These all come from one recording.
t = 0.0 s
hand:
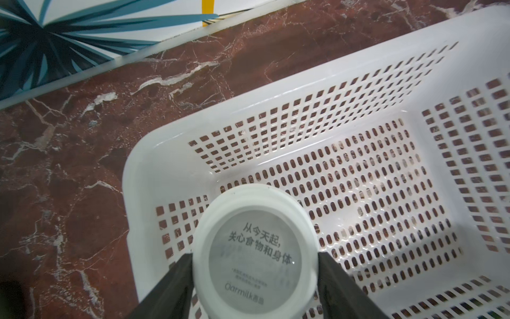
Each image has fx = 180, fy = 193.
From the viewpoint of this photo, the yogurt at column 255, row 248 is 87 mm away.
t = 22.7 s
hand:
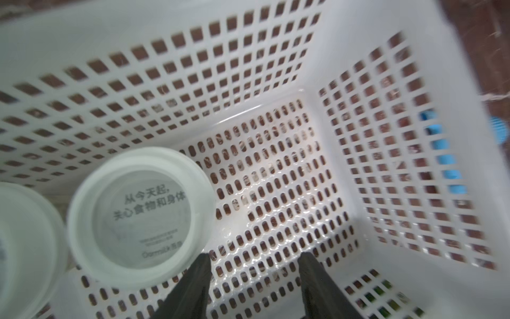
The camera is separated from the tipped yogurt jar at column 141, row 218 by 97 mm.
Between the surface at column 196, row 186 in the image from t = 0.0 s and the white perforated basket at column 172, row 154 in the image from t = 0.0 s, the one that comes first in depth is the white perforated basket at column 172, row 154 in the image from t = 0.0 s.
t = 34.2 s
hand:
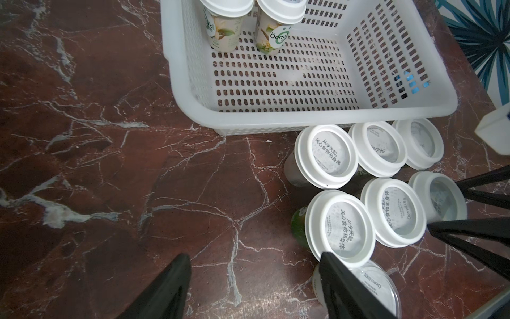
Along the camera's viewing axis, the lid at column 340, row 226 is 182 mm out.
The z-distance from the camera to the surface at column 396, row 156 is 216 mm.
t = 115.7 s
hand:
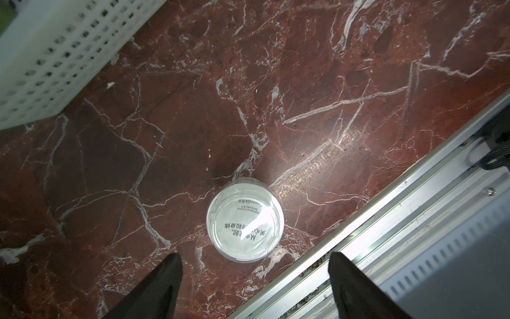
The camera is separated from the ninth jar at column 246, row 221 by 167 mm.
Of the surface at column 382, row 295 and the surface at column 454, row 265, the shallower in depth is the surface at column 382, row 295.
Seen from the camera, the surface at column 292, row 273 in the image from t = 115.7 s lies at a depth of 237 mm.
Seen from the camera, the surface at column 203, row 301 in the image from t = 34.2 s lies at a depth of 192 mm.
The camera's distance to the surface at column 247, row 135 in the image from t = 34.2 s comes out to 261 mm.
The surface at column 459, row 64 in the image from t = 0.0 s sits 171 mm from the camera.
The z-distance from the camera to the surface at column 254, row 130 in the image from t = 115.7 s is 208 mm.
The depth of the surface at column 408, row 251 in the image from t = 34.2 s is 274 mm.
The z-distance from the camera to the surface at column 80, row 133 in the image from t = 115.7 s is 207 mm.
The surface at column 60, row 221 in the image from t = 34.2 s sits 182 mm from the camera.
